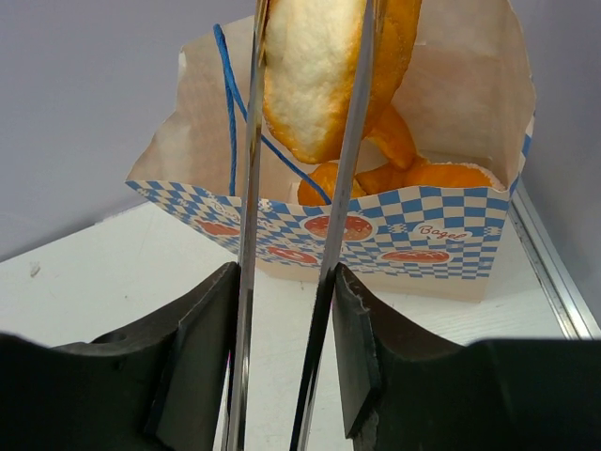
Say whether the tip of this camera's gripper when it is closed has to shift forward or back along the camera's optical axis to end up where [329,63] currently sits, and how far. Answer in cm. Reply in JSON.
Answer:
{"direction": "forward", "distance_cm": 4.3}

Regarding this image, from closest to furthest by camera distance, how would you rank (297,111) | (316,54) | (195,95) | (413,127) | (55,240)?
(316,54) < (297,111) < (195,95) < (413,127) < (55,240)

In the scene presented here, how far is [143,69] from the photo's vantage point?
45.4cm

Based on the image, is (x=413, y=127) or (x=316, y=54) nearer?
(x=316, y=54)

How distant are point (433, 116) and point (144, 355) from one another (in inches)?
15.02

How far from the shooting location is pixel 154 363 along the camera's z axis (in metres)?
0.06

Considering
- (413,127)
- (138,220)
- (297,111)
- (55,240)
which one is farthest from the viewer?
(55,240)

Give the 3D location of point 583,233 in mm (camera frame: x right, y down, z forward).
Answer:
(290, 2, 373)

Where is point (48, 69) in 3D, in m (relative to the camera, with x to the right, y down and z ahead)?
(-0.297, -0.191, 0.428)

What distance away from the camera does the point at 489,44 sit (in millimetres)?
275

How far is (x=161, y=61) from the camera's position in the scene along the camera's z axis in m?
0.45

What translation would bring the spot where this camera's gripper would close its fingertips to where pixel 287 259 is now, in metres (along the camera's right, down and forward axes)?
(-0.007, 0.013, 0.232)

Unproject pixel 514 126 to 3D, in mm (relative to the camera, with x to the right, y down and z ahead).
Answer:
(137, -67, 234)

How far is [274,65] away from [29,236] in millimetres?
750

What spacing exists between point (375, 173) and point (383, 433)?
1.193 feet

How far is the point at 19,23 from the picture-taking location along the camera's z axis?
37.9cm

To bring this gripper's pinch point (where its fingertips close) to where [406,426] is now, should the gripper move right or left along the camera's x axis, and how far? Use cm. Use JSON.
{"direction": "right", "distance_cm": 2.2}

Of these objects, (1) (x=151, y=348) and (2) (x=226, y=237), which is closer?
(1) (x=151, y=348)

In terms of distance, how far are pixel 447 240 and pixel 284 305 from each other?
0.31 m

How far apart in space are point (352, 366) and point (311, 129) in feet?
0.53

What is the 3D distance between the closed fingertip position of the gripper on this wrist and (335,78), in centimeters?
11.1

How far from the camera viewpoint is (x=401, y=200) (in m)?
0.22

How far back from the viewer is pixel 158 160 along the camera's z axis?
0.31 meters

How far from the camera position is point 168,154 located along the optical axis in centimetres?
31.7

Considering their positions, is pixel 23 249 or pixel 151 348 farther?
pixel 23 249

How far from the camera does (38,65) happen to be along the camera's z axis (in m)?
0.42

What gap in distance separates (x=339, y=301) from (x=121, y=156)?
0.57 m
